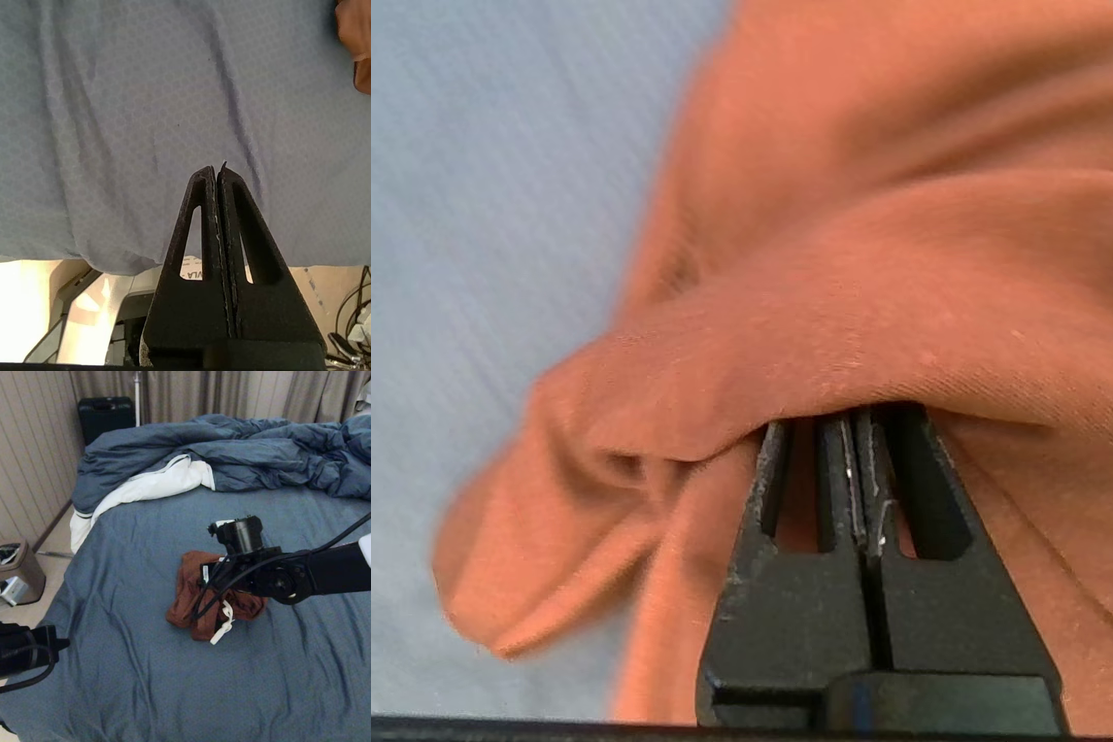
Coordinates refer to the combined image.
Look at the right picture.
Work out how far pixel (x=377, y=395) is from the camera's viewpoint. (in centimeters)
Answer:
25.4
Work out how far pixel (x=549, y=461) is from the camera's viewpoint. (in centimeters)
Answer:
17.5
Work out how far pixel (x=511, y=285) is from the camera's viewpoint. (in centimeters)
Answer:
25.6
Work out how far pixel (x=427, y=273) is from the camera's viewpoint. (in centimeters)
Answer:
26.1
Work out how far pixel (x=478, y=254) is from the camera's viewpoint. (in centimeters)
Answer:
26.0
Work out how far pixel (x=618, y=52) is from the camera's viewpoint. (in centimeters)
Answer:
26.8
